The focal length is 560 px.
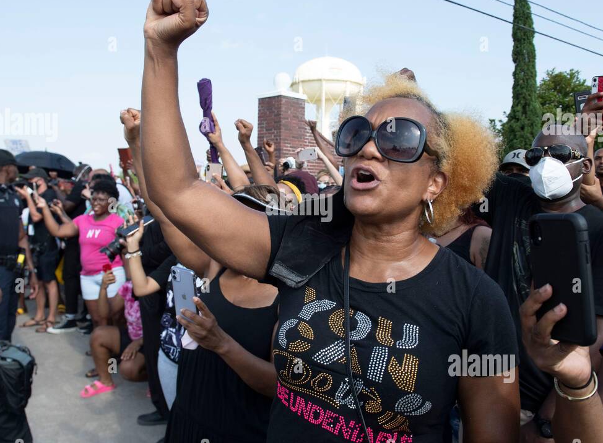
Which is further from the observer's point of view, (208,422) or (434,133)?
(208,422)

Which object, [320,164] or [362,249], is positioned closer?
[362,249]

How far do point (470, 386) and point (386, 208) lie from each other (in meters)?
0.54

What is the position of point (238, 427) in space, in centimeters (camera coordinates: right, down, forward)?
(-27, 89, 240)

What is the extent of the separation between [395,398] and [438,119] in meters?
0.85

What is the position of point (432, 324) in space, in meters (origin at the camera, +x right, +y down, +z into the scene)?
(0.35, 0.27, 1.48)

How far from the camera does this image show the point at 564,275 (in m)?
1.18

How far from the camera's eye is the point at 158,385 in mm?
4842

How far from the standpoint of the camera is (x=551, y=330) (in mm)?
1195

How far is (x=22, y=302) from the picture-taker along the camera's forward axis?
9.22 metres

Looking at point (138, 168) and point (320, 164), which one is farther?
point (320, 164)

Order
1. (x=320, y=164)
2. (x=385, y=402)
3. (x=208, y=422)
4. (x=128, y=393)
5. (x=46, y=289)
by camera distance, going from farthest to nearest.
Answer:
(x=320, y=164), (x=46, y=289), (x=128, y=393), (x=208, y=422), (x=385, y=402)

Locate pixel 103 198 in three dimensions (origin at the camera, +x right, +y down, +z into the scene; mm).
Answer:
(-2375, -277, 6701)

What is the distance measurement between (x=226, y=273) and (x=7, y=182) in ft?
18.1

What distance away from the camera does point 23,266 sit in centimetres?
669

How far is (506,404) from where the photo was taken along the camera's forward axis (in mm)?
1501

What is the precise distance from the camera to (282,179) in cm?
498

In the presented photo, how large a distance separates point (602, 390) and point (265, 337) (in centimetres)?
129

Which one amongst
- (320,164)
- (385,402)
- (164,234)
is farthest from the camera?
(320,164)

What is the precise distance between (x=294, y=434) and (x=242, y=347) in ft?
2.55

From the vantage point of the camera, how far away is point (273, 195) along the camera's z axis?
2994mm

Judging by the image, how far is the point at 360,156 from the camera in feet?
5.40

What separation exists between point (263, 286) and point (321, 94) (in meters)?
14.0
